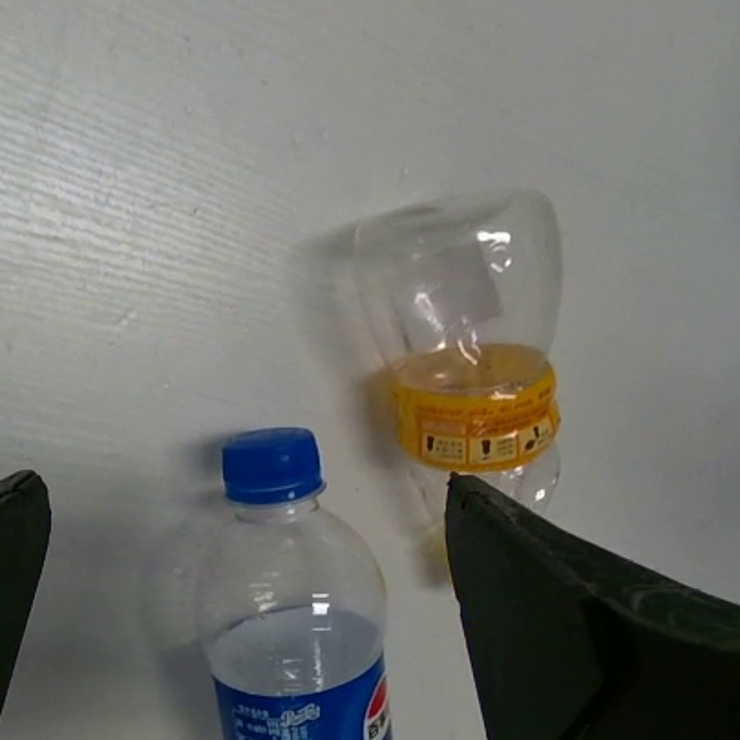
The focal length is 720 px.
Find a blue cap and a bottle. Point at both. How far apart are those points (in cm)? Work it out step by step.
Blue cap: at (269, 465), depth ≈ 21.4 cm
Bottle: at (289, 598), depth ≈ 21.5 cm
Difference in the image plane ≈ 4.0 cm
Depth difference = 21.5 − 21.4 = 0.1 cm
Total distance = √(difference in the image plane² + depth difference²) = √(4.0² + 0.1²) = 4.0 cm
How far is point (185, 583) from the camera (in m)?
0.25
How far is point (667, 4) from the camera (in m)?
0.31
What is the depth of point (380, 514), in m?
0.28
